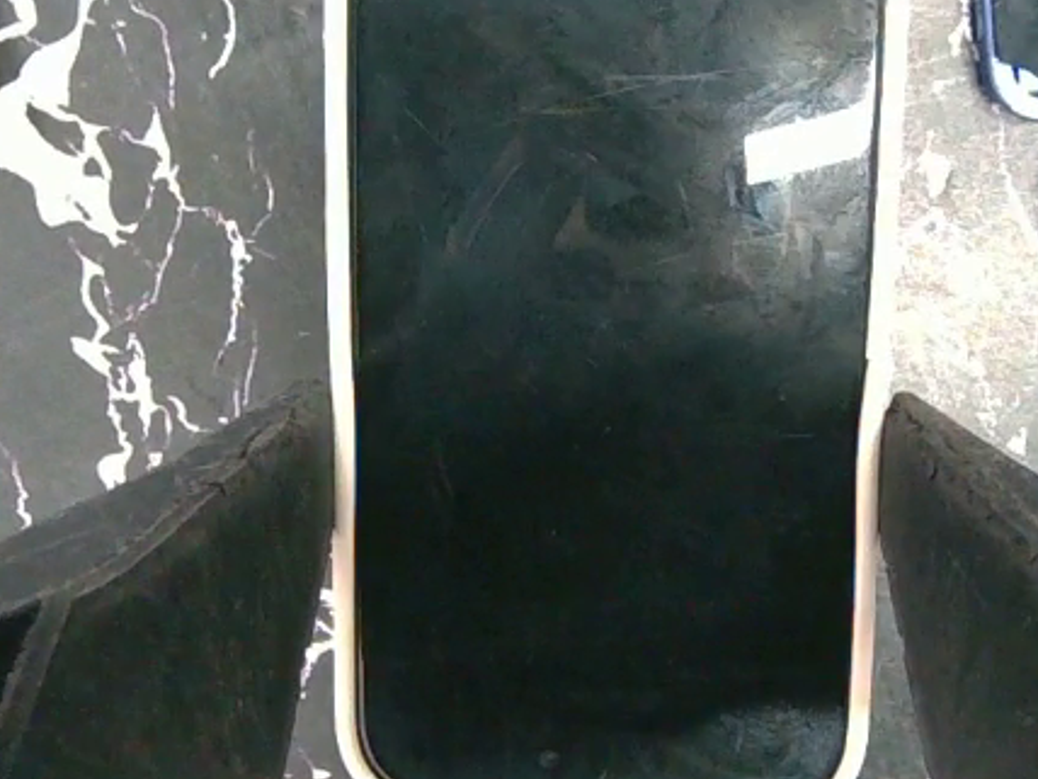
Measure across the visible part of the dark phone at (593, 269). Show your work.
Real span: about 6.9 cm
Edges: (349, 265), (868, 275)
Span in pixels = sqrt((868 - 349)^2 + (275 - 265)^2) = 519 px
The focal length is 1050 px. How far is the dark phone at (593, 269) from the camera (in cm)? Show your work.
Distance = focal length * real span / span in pixels = 1050 * 6.9 / 519 = 14.0 cm
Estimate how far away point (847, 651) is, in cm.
14.3
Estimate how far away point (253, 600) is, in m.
0.108
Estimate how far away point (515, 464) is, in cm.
14.2
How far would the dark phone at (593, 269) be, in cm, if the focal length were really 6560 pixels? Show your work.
Distance = focal length * real span / span in pixels = 6560 * 6.9 / 519 = 87.2 cm
